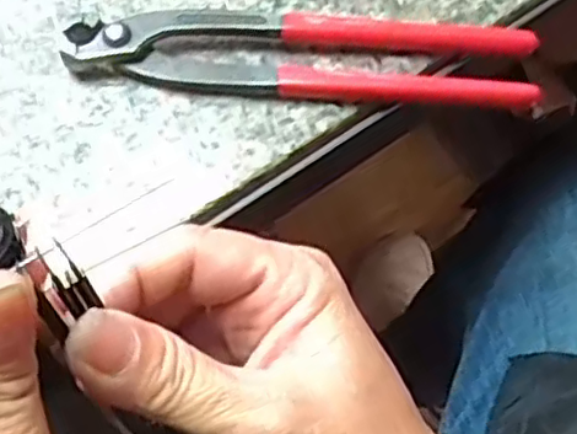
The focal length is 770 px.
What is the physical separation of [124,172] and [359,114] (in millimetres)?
101

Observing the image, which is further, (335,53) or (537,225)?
(537,225)

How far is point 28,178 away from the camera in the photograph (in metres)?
0.317

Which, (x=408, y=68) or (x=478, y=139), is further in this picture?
(x=478, y=139)

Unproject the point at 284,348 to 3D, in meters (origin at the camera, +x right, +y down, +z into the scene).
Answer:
(-0.001, 0.034, 0.201)

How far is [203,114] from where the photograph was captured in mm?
329

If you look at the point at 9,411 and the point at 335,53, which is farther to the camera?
the point at 335,53

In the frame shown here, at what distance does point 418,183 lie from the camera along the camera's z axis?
107.2cm

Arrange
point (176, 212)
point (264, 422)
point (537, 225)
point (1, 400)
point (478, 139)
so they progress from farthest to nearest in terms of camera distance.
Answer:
point (478, 139), point (537, 225), point (176, 212), point (264, 422), point (1, 400)

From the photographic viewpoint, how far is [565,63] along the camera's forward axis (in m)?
0.974

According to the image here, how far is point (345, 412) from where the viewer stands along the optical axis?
188 mm

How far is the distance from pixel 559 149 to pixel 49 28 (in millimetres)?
316

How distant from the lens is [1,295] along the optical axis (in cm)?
13.9

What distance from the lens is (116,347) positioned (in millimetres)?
172

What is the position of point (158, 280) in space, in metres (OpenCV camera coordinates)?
(-0.032, 0.016, 0.192)

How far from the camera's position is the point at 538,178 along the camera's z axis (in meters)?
0.496

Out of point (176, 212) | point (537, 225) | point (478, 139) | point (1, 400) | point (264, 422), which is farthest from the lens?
point (478, 139)

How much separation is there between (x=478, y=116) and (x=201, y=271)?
93.3 centimetres

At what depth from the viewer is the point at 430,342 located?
74.0 cm

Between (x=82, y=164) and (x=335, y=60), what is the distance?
0.383 ft

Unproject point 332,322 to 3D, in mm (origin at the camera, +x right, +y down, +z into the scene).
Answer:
(11, 28, 204)

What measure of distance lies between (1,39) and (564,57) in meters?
0.789

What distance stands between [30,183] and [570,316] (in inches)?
12.02
